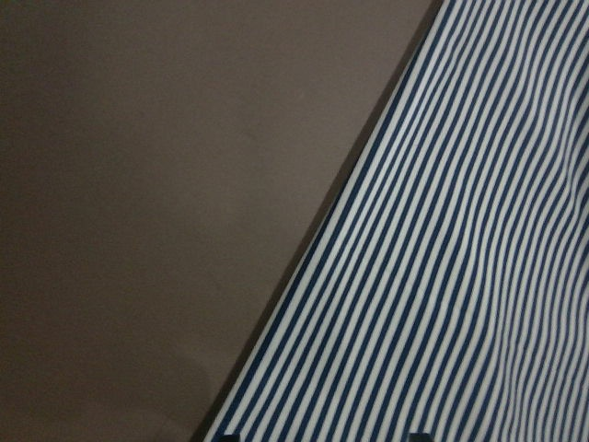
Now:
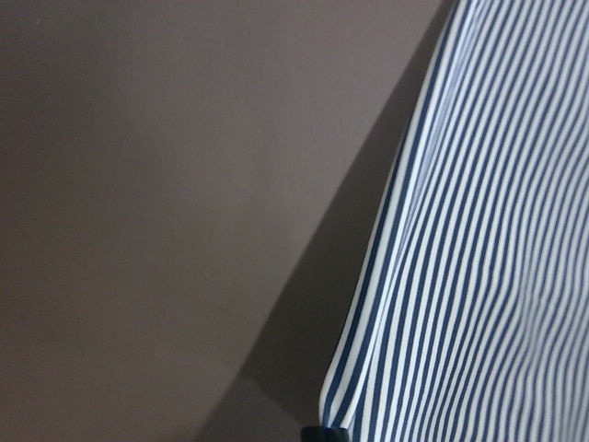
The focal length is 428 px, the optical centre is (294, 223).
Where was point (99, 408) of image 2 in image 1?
out of view
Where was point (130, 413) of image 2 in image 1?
out of view
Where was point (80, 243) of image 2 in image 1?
out of view
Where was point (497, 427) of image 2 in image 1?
out of view
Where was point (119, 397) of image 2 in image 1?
out of view
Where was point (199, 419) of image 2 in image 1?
out of view
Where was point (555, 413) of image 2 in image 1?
out of view
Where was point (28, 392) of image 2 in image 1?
out of view
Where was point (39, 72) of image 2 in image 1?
out of view
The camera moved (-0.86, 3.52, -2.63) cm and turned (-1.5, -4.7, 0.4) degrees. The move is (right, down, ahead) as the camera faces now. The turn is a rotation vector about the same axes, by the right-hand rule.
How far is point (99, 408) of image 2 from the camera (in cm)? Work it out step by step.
Same point in image 1: out of view, so can't triangulate
Depth by eye ≈ 18.1 cm
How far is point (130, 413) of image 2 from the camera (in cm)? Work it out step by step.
Same point in image 1: out of view, so can't triangulate
Depth by eye ≈ 18.4 cm
